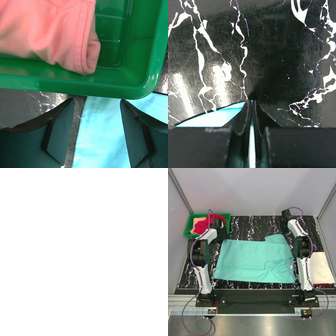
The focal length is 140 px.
From the end effector fingertips to the green tray at (158, 62) it is 7.5 centimeters.
